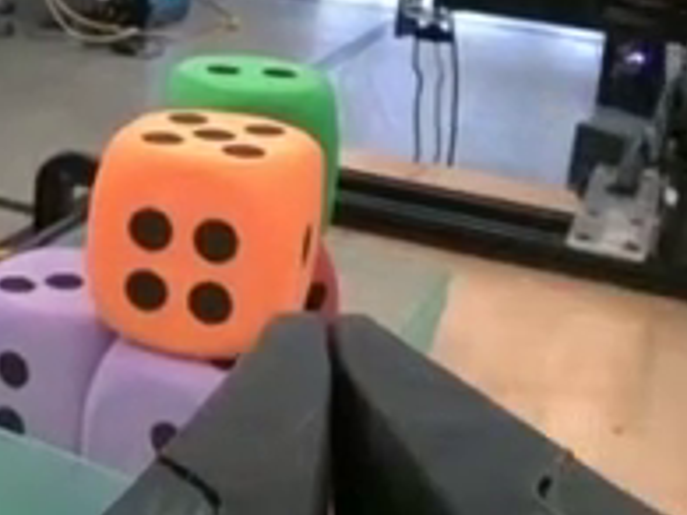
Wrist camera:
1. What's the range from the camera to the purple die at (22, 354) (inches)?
Depth: 17.8 inches.
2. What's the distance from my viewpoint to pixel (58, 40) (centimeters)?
455.5 centimeters or so.
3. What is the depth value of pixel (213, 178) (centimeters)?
It's 40.9 centimeters away.
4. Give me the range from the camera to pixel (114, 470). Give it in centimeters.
Its depth is about 43.8 centimeters.
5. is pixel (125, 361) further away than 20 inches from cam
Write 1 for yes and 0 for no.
0
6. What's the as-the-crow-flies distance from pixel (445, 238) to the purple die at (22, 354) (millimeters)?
Looks like 411 millimeters.
